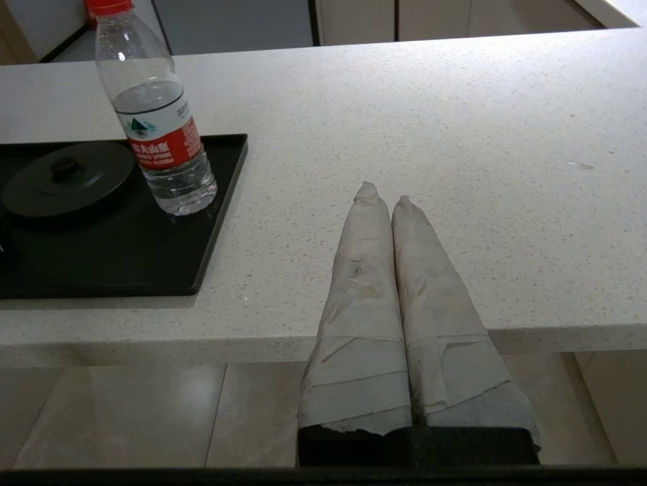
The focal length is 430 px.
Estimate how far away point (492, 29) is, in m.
1.644
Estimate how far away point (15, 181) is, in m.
0.484
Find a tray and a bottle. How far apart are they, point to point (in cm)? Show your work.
Tray: at (120, 256), depth: about 41.4 cm
Bottle: at (162, 127), depth: about 38.2 cm
Difference across the image: about 12.7 cm
Depth difference = 41.4 - 38.2 = 3.2 cm
Total distance = sqrt(difference across the image^2 + depth difference^2) = sqrt(12.7^2 + 3.2^2) = 13.1 cm
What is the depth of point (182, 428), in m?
1.125
